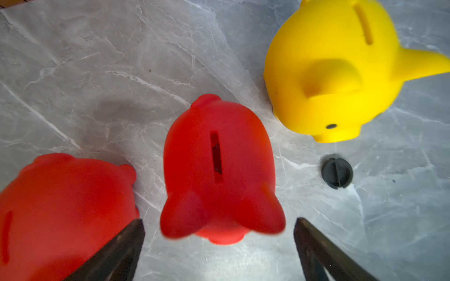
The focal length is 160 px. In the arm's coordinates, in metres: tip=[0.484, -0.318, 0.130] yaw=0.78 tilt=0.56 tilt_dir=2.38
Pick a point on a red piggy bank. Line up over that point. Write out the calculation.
Red piggy bank: at (219, 170)
Spot straight below the gripper: (220, 220)
Error right in the picture ≈ -0.001 m
Error up in the picture ≈ 0.030 m
Picture right, in the arm's axes = (cos(yaw), sin(yaw)) = (cos(0.78), sin(0.78)) = (0.711, 0.703)
Picture up, in the arm's axes = (-sin(yaw), cos(yaw)) = (-0.703, 0.711)
Move = error right × picture right + error up × picture up = -0.001 × (0.711, 0.703) + 0.030 × (-0.703, 0.711) = (-0.022, 0.021) m
New position = tip + move = (0.484, -0.318) + (-0.022, 0.021) = (0.462, -0.297) m
Distance to move = √((-0.022)² + 0.021²) = 0.030 m
Lined up already (within 0.02 m)? 0.030 ≥ 0.02, so no
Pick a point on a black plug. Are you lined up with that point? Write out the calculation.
Black plug: at (337, 172)
Spot straight below the gripper: (220, 220)
Error right in the picture ≈ 0.141 m
Error up in the picture ≈ 0.019 m
Picture right, in the arm's axes = (cos(yaw), sin(yaw)) = (cos(0.78), sin(0.78)) = (0.711, 0.703)
Picture up, in the arm's axes = (-sin(yaw), cos(yaw)) = (-0.703, 0.711)
Move = error right × picture right + error up × picture up = 0.141 × (0.711, 0.703) + 0.019 × (-0.703, 0.711) = (0.087, 0.113) m
New position = tip + move = (0.484, -0.318) + (0.087, 0.113) = (0.571, -0.205) m
Distance to move = √(0.087² + 0.113²) = 0.143 m
Lined up (within 0.02 m)? 0.143 ≥ 0.02, so no
